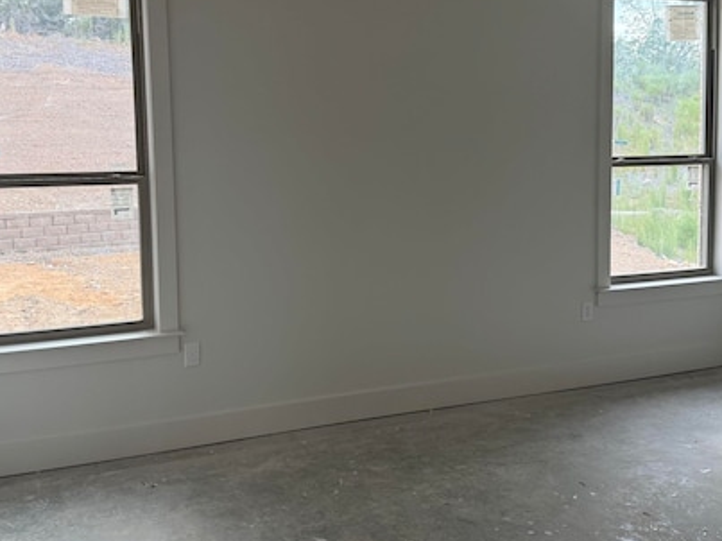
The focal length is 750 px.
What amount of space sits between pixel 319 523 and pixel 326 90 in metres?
1.99

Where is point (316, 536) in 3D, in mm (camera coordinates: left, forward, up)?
(167, 2832, -970)

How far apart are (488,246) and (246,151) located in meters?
1.46

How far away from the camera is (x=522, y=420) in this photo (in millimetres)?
3988

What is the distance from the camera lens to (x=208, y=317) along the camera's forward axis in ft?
11.8

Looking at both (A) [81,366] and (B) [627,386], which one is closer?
(A) [81,366]

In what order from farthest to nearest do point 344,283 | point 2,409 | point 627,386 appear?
1. point 627,386
2. point 344,283
3. point 2,409

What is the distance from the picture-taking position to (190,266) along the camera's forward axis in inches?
138

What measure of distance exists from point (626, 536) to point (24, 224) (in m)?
2.75

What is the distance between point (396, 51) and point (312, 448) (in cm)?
201

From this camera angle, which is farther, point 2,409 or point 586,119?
point 586,119

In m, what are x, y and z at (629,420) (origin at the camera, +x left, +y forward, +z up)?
(-1.38, 3.99, -0.76)

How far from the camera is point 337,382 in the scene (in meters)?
3.91

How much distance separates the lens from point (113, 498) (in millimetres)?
3097

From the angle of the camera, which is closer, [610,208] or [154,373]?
[154,373]

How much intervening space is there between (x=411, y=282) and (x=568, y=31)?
5.48 feet

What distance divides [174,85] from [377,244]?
1298 mm

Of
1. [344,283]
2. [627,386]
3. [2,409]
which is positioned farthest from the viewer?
[627,386]

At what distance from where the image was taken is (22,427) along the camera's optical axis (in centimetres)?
331

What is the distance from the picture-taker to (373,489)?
320 centimetres

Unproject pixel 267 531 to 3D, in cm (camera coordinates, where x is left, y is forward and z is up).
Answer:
(35, 286, -96)

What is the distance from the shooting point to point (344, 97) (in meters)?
3.70

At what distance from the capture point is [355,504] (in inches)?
121
